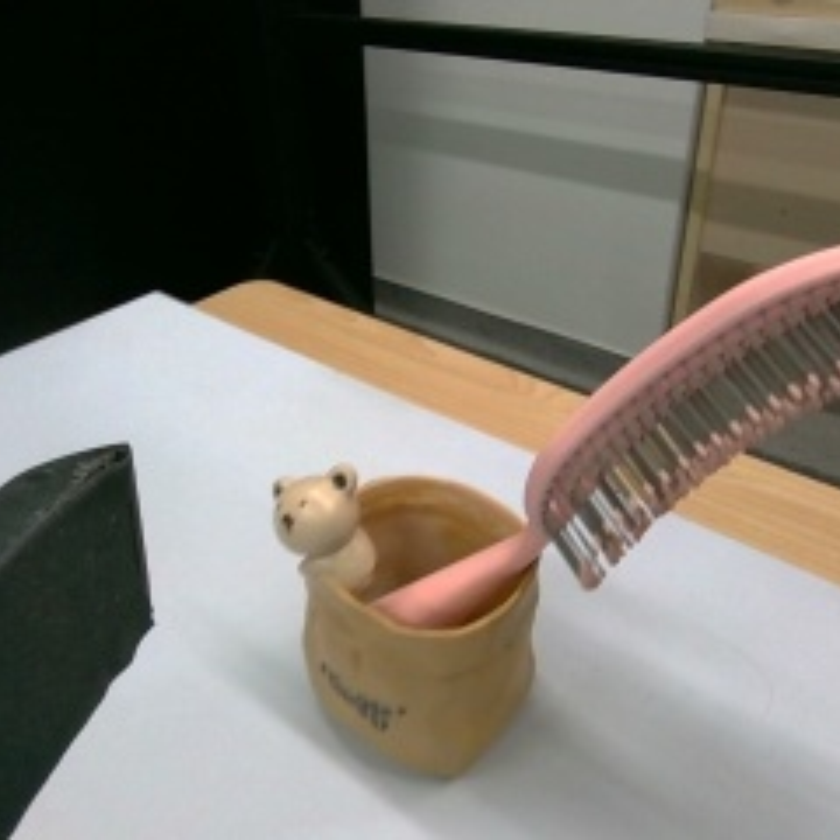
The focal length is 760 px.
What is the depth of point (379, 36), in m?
1.22
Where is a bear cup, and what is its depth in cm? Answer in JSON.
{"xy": [414, 645], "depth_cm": 22.2}
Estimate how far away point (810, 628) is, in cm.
31.5
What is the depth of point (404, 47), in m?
1.20
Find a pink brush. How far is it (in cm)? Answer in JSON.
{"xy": [740, 397], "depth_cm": 17.4}
